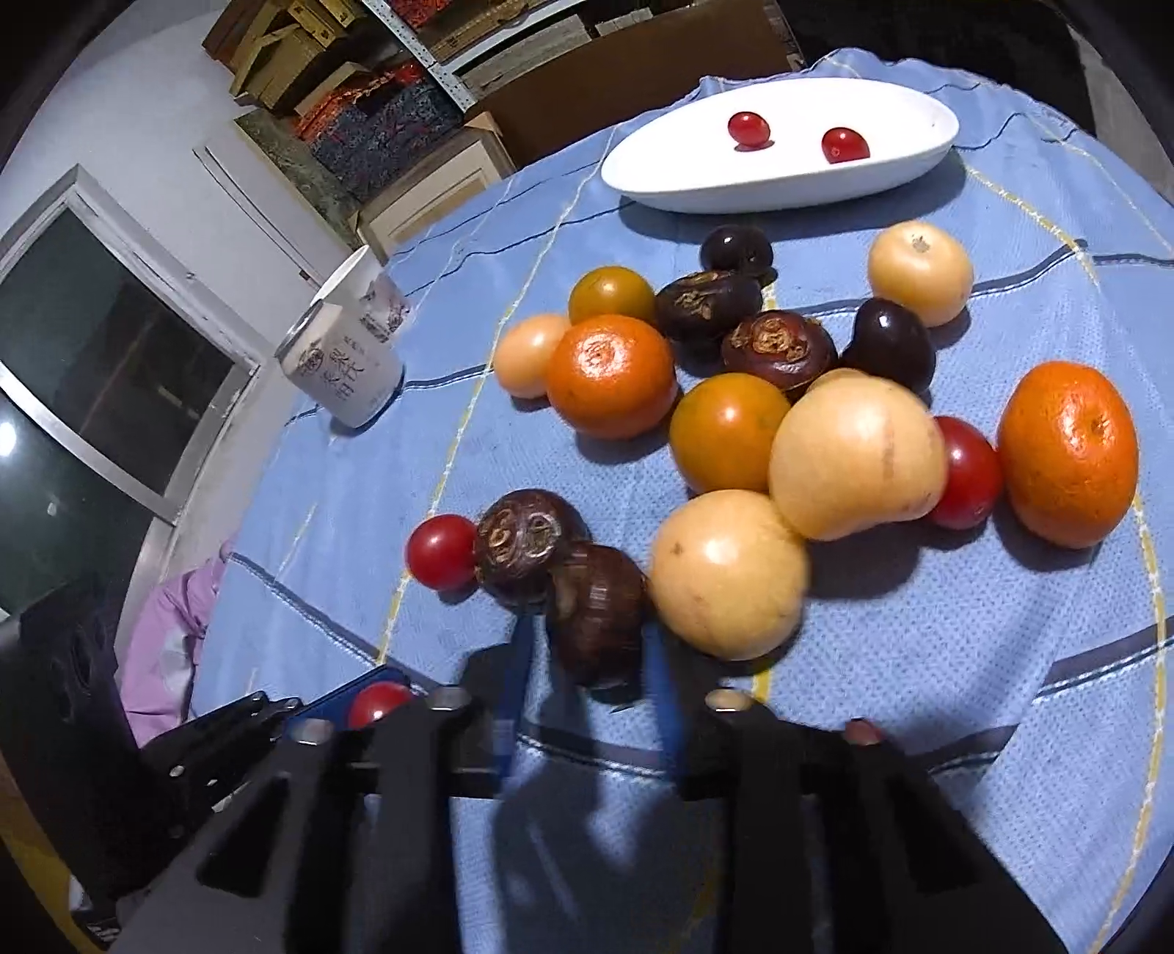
Input: Which is the more distant of the white bowl at x=682, y=164 and the orange fruit at x=609, y=372?
Output: the white bowl
Input: The orange fruit at x=609, y=372: how wide? No need to be exact.
Output: 4 cm
Input: Give me the range from the camera to the red tomato at x=976, y=475. No need to be exact.
Output: 8 cm
